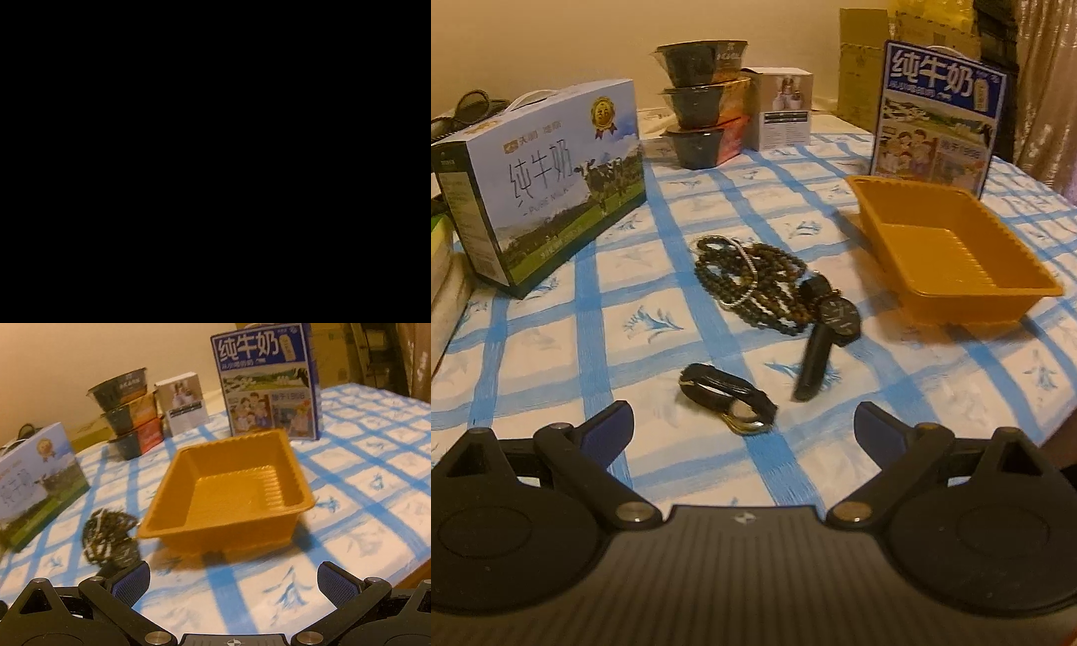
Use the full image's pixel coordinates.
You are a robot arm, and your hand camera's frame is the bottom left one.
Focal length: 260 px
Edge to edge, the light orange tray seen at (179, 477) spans 22 centimetres.
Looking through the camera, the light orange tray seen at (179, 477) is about 45 centimetres away.
